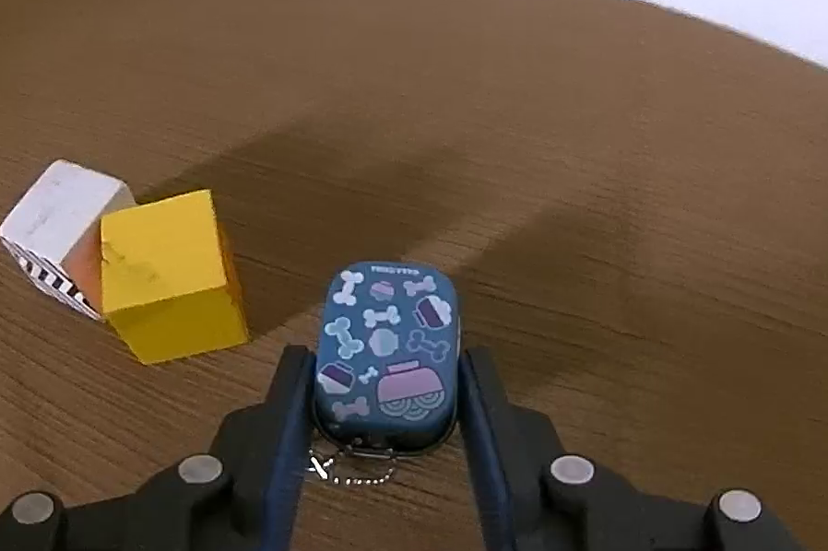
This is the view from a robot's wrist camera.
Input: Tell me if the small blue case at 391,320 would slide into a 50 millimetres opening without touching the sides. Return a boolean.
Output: True
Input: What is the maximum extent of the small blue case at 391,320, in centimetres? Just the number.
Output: 3.8
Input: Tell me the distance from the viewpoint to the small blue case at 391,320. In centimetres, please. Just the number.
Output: 10.8
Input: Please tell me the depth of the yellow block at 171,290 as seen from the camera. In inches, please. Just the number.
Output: 4.9
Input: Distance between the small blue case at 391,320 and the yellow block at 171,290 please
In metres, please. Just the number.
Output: 0.054
